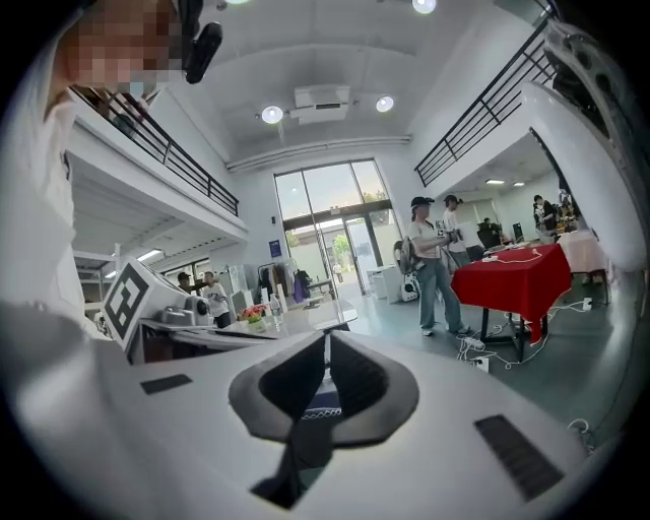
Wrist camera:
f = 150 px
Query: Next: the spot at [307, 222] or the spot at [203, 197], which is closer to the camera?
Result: The spot at [203, 197].
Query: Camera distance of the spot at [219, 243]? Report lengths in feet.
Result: 13.4 feet.
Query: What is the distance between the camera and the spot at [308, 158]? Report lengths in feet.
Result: 14.9 feet.
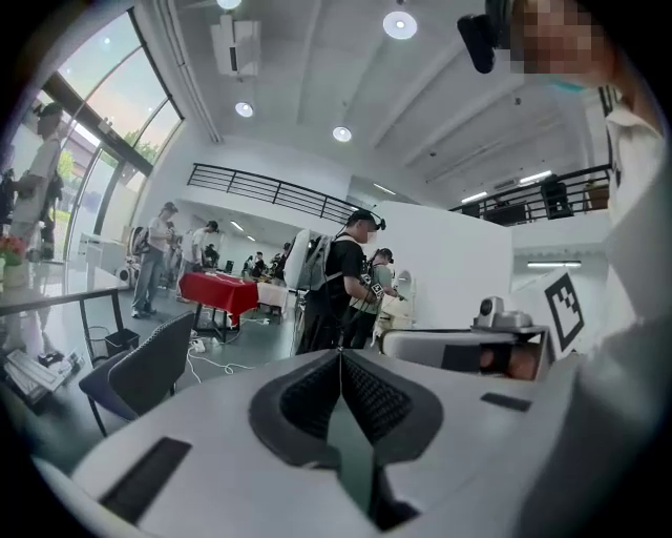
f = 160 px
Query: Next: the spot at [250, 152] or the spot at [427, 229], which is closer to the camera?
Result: The spot at [427, 229].
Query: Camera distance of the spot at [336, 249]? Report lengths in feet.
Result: 3.5 feet.
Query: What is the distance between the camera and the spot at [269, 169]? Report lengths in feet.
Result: 14.4 feet.
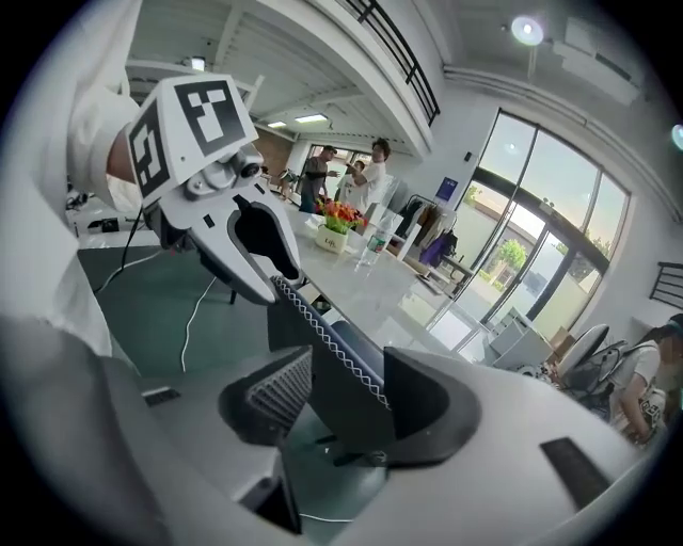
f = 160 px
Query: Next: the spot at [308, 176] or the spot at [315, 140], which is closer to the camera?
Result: The spot at [308, 176].
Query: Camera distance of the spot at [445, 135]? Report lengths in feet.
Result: 8.4 feet.
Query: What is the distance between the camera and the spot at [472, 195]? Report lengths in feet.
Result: 8.6 feet.
